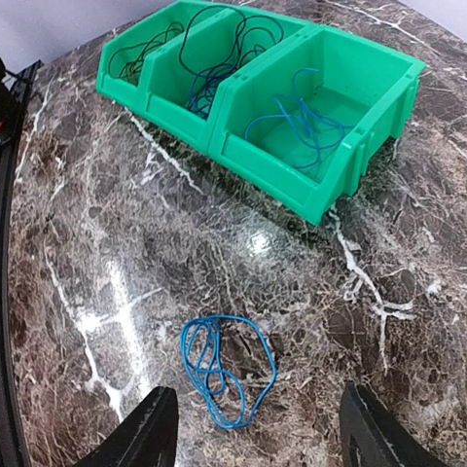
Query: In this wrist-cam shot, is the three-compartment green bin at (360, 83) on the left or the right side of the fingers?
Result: Right.
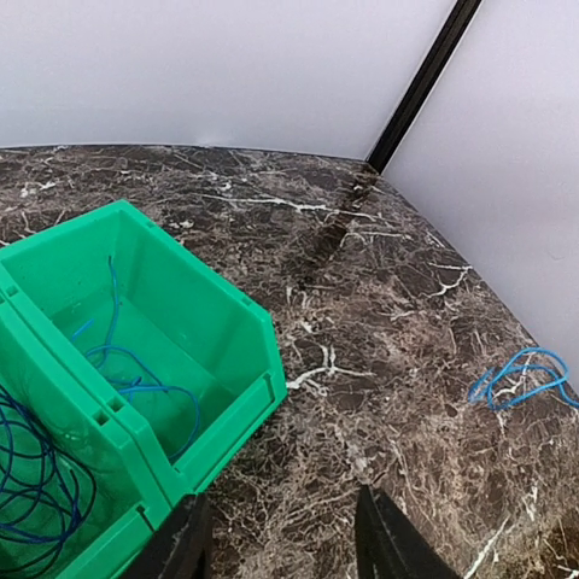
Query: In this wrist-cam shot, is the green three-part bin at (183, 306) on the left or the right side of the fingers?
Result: Left.
